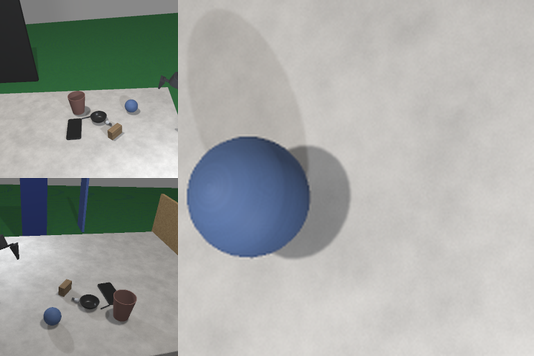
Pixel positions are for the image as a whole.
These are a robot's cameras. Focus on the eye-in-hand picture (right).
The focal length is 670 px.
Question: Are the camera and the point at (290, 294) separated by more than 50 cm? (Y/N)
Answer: N.

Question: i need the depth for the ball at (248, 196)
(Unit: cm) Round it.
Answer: 34 cm, roughly.

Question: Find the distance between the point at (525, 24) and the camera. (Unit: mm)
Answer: About 348 mm.

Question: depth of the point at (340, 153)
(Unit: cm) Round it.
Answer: 39 cm.

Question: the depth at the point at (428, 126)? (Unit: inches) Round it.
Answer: Close to 14 in.

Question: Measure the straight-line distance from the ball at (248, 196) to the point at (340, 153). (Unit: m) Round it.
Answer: 0.07 m or so.

